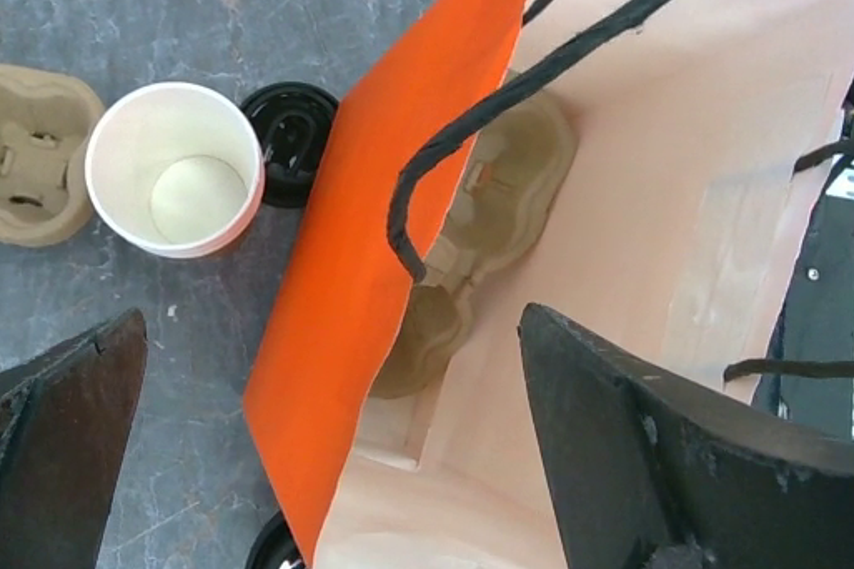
1. How far does the TCP still need to travel forward to reach the level of the bag at (x=646, y=212)?
101 mm
2. Tell the distance of the fingers tips to the black lid at (x=290, y=115).
312 mm
3. Is the target, the bag at (x=646, y=212), left or right of where the fingers are?
right
